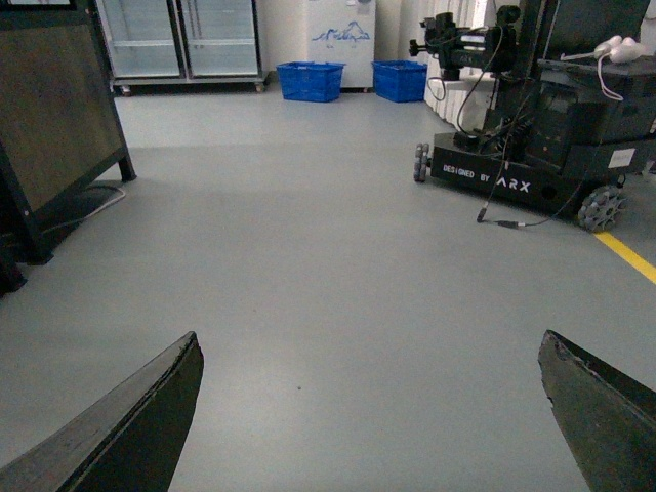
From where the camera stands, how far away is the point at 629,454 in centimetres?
7.3

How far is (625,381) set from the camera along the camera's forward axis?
7.8 cm

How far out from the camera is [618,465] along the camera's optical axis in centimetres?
7.4

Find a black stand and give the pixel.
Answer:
[56, 123]

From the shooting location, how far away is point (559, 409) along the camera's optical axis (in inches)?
3.63

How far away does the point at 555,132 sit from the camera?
1196mm

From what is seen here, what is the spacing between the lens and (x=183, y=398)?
89 mm

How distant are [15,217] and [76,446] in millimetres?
1251

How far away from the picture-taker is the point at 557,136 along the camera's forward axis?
1.190 metres

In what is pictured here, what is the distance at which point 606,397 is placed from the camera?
0.077m

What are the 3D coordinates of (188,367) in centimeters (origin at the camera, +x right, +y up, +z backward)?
(-3.1, -2.6, -9.1)

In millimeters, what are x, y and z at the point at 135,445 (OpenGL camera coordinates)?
(-35, -35, -72)
